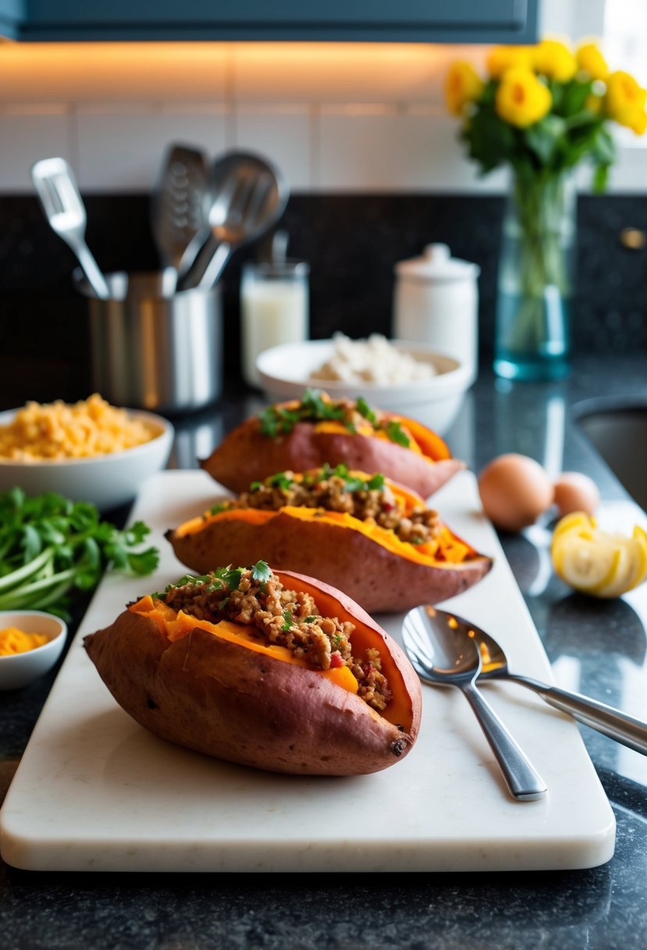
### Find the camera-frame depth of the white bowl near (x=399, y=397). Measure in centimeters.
120.2 centimeters

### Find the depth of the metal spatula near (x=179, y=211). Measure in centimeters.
147.5 centimeters

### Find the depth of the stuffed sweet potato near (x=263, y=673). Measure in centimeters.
78.2 centimeters

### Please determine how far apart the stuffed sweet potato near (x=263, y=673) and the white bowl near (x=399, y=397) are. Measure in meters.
0.453 meters

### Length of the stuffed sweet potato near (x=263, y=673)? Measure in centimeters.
16.4 centimeters

